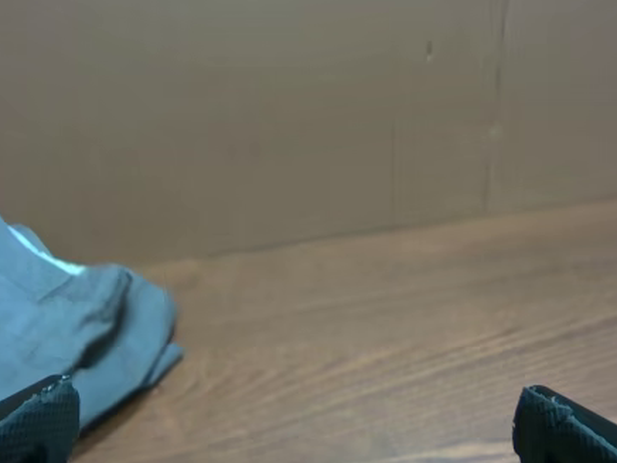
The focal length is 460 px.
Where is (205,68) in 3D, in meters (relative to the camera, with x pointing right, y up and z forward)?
(-0.124, 0.196, 0.555)

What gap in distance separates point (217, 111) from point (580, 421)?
0.559 meters

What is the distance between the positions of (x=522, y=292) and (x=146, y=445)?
430mm

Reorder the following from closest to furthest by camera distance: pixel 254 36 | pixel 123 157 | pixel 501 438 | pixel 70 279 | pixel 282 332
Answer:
pixel 501 438 < pixel 70 279 < pixel 282 332 < pixel 254 36 < pixel 123 157

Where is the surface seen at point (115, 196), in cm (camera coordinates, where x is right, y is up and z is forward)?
(-25.6, 4.7, 60.3)

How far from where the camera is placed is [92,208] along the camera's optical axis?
606 millimetres

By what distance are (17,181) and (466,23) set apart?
1.972 ft

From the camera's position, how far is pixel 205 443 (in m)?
0.378

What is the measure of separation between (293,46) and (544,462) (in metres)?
0.549

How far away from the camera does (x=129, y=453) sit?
0.374 meters

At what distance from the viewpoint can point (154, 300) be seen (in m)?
0.494

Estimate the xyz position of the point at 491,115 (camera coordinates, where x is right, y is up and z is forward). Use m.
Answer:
(0.254, 0.161, 0.643)

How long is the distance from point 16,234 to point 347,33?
0.438 metres

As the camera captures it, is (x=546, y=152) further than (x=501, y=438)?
Yes

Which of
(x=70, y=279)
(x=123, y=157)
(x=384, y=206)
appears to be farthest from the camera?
(x=384, y=206)

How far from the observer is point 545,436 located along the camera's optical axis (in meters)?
0.085

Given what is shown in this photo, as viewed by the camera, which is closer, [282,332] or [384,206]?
[282,332]

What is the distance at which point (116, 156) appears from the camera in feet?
1.907

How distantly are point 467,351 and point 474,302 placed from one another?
8.8 cm

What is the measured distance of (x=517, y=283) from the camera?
1.808 feet

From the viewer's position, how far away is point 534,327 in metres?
0.479

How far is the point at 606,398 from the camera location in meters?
0.392

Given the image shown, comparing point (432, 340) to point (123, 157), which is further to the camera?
point (123, 157)
